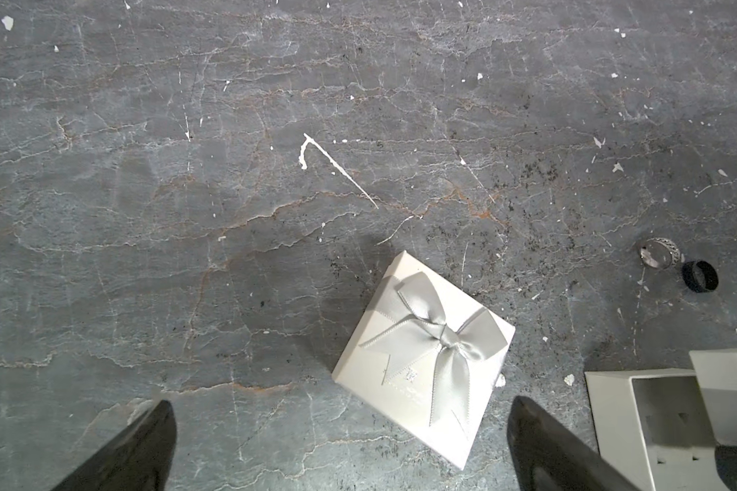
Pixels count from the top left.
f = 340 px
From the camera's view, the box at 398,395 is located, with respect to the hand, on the right.
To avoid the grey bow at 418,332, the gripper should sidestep left.
